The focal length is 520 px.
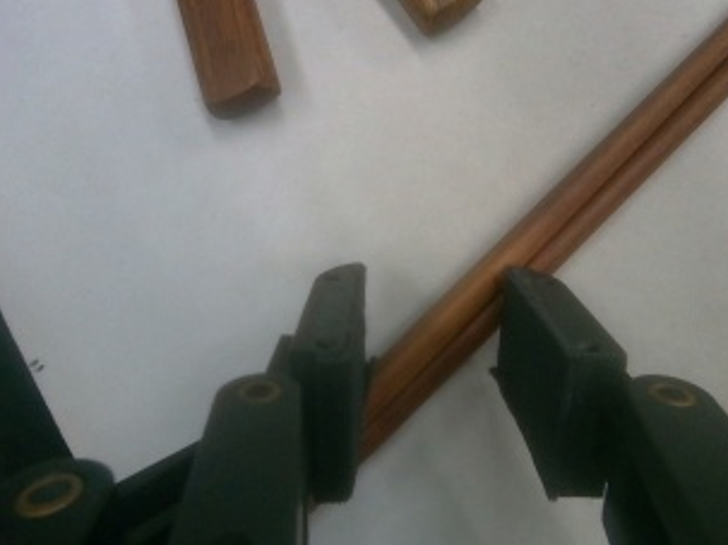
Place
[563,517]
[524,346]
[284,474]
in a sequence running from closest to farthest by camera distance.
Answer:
[284,474]
[524,346]
[563,517]

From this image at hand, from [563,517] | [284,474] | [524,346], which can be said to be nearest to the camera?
[284,474]

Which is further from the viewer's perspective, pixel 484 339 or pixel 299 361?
pixel 484 339

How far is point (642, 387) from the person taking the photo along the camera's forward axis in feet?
0.218

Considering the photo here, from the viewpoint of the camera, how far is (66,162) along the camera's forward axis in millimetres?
117

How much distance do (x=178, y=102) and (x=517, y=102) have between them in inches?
2.96

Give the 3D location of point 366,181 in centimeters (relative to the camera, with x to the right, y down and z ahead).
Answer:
(0.1, -2.0, 11.5)

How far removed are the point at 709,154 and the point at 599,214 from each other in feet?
0.098

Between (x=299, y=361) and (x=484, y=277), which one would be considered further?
(x=484, y=277)

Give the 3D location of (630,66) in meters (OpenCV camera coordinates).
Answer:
(0.060, -0.047, 0.115)

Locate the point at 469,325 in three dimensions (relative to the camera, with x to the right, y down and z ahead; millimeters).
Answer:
(23, 11, 112)

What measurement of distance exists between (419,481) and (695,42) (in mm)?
116

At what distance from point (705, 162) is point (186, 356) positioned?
0.403ft

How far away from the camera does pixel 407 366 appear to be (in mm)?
111

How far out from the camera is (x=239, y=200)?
0.378 feet

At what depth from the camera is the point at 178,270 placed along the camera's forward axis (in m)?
0.115

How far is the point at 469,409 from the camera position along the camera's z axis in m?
0.113

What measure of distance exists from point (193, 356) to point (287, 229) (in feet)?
0.112

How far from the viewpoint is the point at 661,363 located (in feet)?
0.368

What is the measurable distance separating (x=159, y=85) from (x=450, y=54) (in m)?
0.065

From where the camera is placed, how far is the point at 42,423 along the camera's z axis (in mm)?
122

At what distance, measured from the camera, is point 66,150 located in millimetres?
117

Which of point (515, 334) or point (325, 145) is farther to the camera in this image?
point (325, 145)
